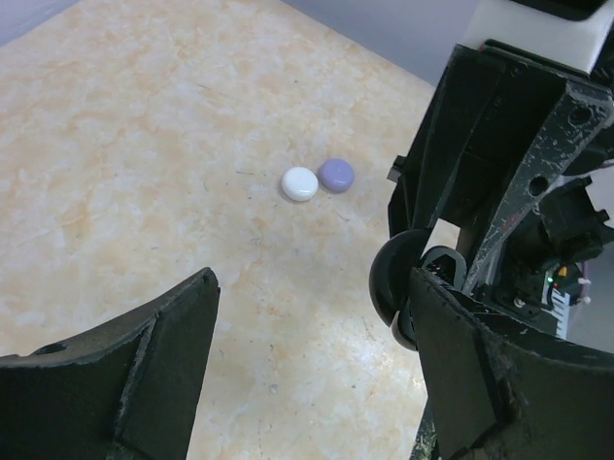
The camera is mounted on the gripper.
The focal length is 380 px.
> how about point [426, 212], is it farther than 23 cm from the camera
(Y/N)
N
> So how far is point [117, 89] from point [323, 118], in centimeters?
Approximately 29.8 cm.
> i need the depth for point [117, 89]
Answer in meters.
I'd estimate 0.527 m.
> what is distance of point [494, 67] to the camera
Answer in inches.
Its depth is about 6.3 in.
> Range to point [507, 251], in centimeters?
I'd say 54.2 cm.
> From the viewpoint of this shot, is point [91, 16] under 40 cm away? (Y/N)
N
